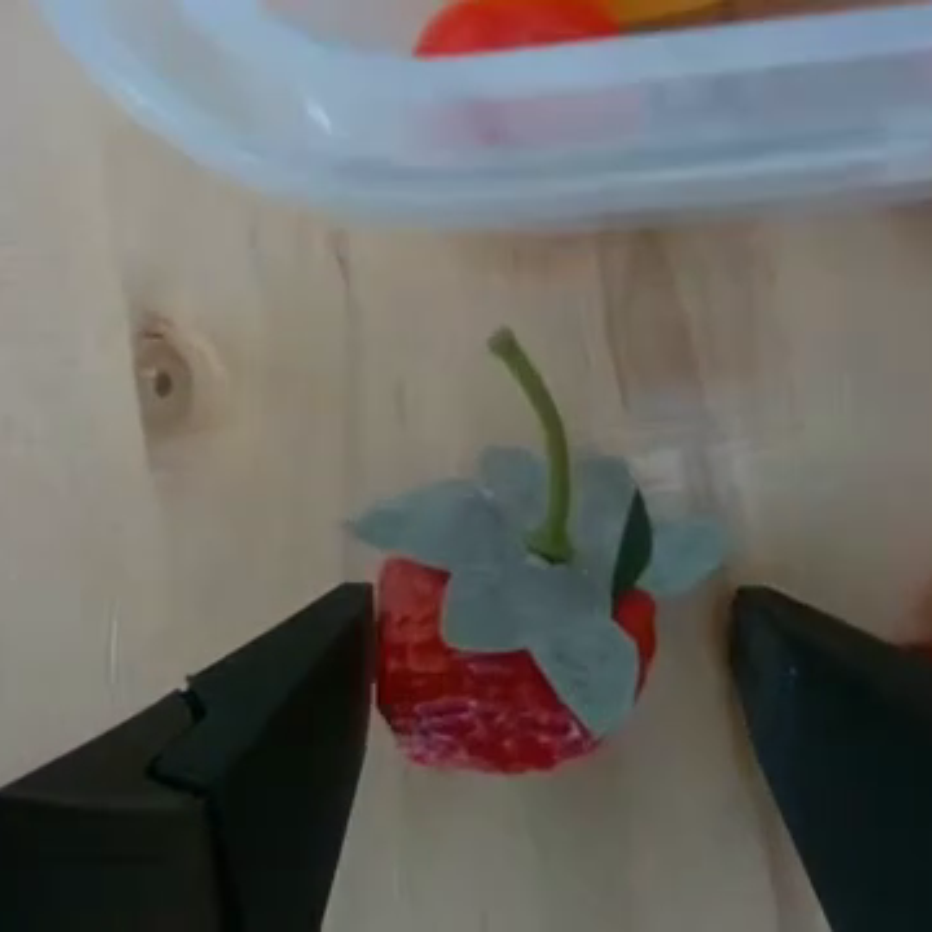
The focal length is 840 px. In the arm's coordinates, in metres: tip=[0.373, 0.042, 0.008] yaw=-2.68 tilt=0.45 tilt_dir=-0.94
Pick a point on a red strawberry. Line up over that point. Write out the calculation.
Red strawberry: at (513, 658)
Where the gripper would land: (558, 623)
Gap right in the picture ≈ -0.004 m
Gap up in the picture ≈ -0.002 m
Picture right, in the arm's axes = (cos(yaw), sin(yaw)) = (cos(-2.68), sin(-2.68)) = (-0.895, -0.445)
Picture up, in the arm's axes = (-sin(yaw), cos(yaw)) = (0.445, -0.895)
Move = gap right × picture right + gap up × picture up = -0.004 × (-0.895, -0.445) + (-0.002) × (0.445, -0.895) = (0.003, 0.004) m
Goal = tip + move = (0.373, 0.042) + (0.003, 0.004) = (0.376, 0.046) m
Length of the move = √(0.003² + 0.004²) = 0.005 m
Lined up to begin with (within 0.02 m)? 0.005 < 0.02, so yes
